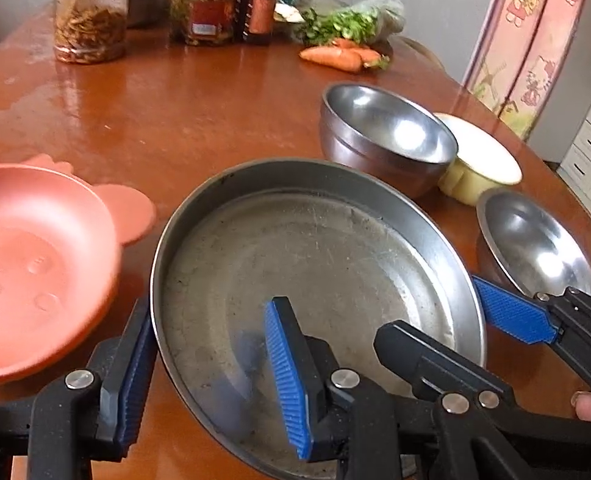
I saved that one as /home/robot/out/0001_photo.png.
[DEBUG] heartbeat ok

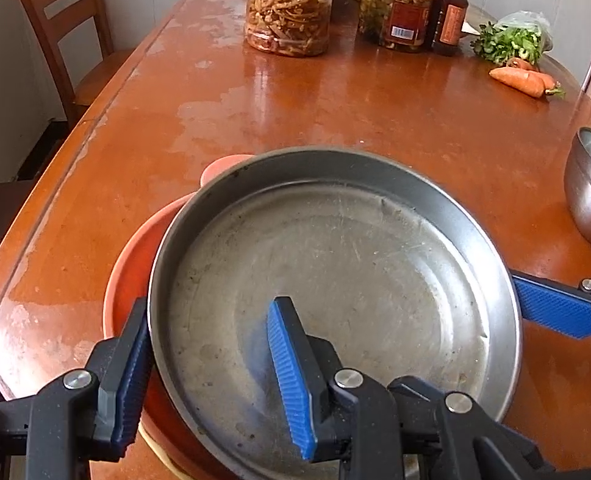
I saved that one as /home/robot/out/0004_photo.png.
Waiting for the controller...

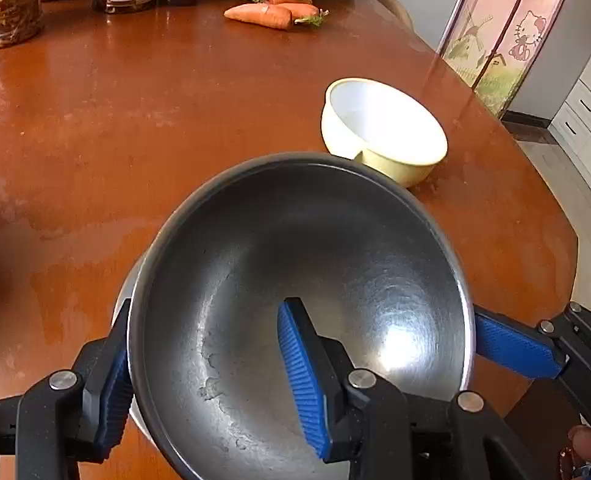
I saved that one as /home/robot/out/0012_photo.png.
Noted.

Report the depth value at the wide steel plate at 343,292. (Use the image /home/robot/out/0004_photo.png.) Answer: Its depth is about 14.8 cm.
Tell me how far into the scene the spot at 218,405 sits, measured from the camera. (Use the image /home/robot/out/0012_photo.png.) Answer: Depth: 11.5 cm.
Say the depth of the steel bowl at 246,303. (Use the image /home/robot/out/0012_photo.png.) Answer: It's 13.4 cm away.
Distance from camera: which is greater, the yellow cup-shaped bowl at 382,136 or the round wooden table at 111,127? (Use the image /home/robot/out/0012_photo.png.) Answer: That's the yellow cup-shaped bowl.
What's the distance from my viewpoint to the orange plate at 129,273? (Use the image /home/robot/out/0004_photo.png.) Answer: The camera is 12.9 cm from the orange plate at 129,273.
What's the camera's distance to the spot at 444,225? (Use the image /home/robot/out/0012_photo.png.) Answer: Somewhere near 31.4 cm.
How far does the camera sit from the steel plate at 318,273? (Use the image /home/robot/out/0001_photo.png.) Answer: Roughly 16.4 cm from the viewpoint.
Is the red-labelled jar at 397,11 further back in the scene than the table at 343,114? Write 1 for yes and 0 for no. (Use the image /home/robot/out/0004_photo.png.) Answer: 1
